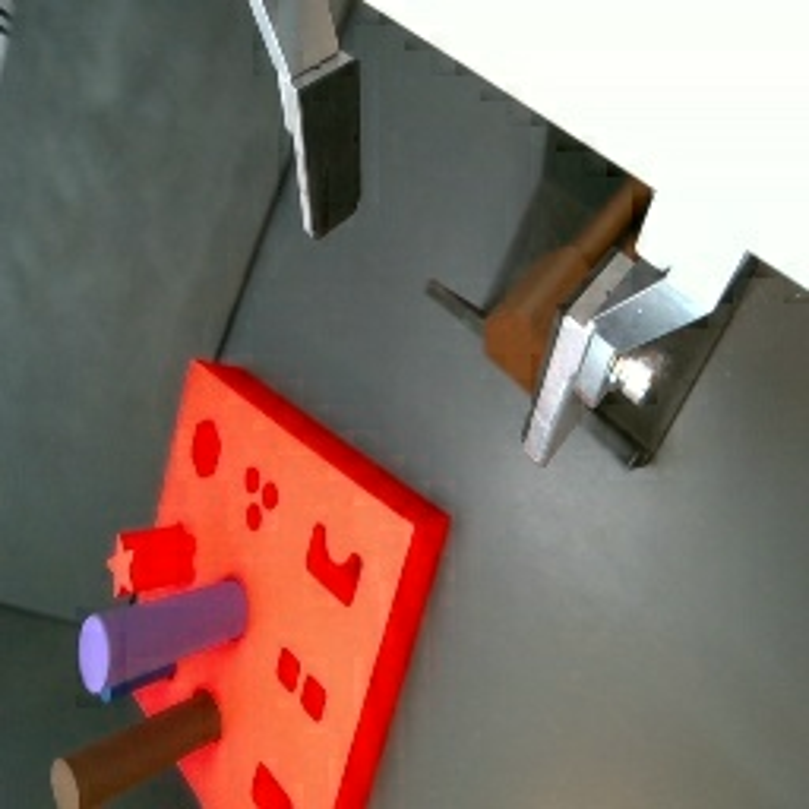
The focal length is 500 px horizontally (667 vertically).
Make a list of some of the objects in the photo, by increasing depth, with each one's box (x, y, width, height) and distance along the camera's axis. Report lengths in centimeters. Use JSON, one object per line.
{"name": "brown cylinder", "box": [484, 177, 167, 215], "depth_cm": 22.4}
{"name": "purple cylinder", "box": [79, 581, 167, 114], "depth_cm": 28.0}
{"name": "brown cylinder", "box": [51, 692, 170, 117], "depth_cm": 29.8}
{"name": "red shape sorter board", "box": [136, 363, 313, 446], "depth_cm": 31.7}

